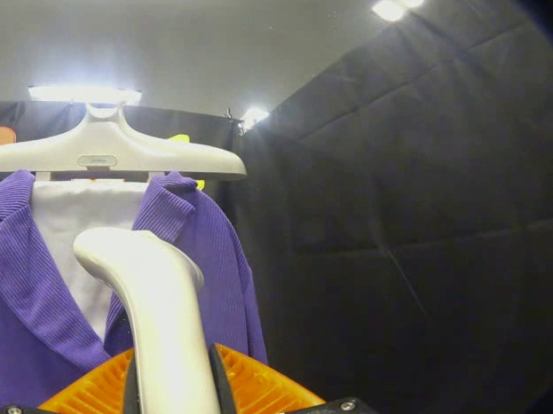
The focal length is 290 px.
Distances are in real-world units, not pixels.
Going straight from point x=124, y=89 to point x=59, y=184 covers 255.3 cm.
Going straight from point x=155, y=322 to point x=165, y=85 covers 270.7 cm.
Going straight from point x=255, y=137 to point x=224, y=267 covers 89.4 cm.
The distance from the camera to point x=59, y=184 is 25.0 cm.
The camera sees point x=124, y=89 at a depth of 220.9 cm.
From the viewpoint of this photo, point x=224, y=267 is 30.6 cm away.
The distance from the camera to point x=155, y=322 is 10.7 cm.
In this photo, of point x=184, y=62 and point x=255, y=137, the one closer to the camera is point x=255, y=137.
